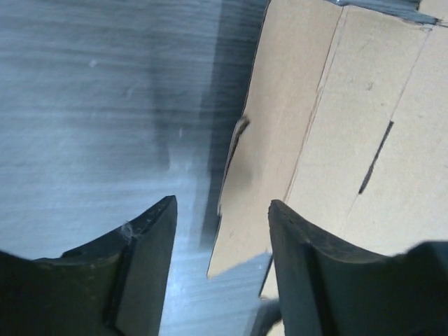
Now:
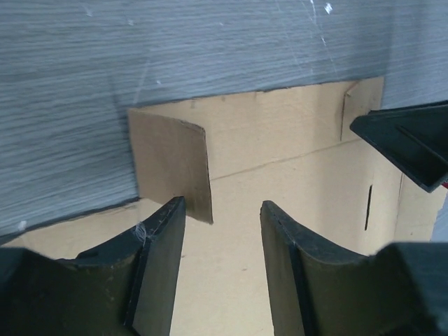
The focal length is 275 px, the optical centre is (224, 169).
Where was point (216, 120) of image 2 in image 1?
out of view
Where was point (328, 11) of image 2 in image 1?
out of view
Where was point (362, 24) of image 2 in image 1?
out of view
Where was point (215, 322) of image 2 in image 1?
[391, 209]
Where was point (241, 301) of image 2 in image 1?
[420, 200]
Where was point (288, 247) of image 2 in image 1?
on the gripper
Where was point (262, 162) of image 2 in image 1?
out of view
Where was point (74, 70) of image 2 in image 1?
out of view
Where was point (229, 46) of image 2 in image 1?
out of view
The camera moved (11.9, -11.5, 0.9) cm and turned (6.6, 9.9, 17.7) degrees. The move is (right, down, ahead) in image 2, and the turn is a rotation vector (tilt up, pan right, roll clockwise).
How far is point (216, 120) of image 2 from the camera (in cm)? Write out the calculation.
In image 1: out of view, so can't triangulate
Estimated depth ≈ 19.2 cm
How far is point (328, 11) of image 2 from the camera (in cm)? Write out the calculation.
In image 1: out of view, so can't triangulate
Estimated depth ≈ 21.6 cm
